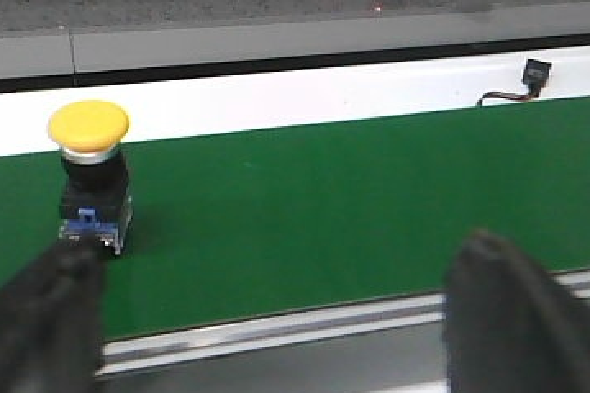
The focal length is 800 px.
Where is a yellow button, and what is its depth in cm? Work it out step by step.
Position in the image: (87, 125)
Edge pixels: (48, 126), (128, 126)
Apparent span = 128 - 48 = 80 px
True span ≈ 3.7 cm
Depth = focal length * true span / apparent span = 800 * 3.7 / 80 = 37.0 cm
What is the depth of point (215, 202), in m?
0.45
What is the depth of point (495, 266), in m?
0.10
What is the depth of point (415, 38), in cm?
72.2
